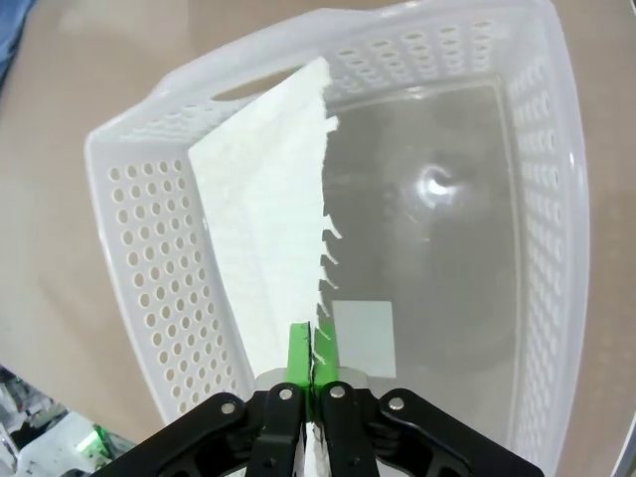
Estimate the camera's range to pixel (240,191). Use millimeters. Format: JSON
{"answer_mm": 204}

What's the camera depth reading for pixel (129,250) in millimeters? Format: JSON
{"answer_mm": 178}

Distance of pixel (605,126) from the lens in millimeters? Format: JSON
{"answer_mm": 128}

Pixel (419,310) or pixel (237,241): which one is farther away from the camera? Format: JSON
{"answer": "pixel (237,241)"}

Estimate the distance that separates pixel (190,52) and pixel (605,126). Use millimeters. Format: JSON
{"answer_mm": 249}

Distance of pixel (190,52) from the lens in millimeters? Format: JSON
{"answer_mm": 206}

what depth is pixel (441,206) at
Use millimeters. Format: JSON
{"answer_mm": 172}

